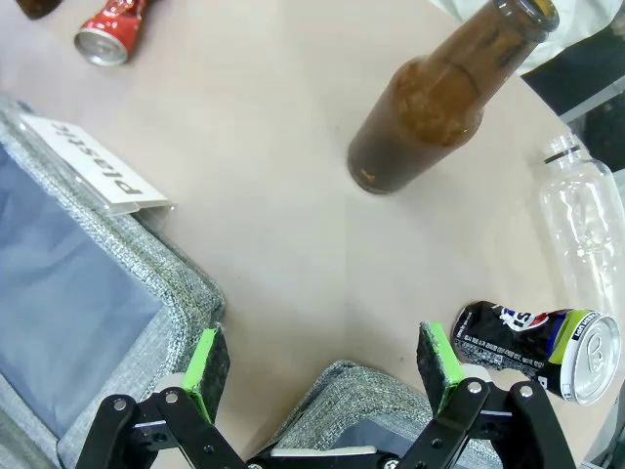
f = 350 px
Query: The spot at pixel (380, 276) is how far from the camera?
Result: The spot at pixel (380, 276) sits about 26 cm away.
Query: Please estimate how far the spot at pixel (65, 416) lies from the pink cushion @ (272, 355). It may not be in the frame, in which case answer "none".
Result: none
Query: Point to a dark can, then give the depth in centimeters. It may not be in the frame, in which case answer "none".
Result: (532, 337), 19 cm
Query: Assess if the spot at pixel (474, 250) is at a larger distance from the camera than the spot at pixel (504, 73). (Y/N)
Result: Y
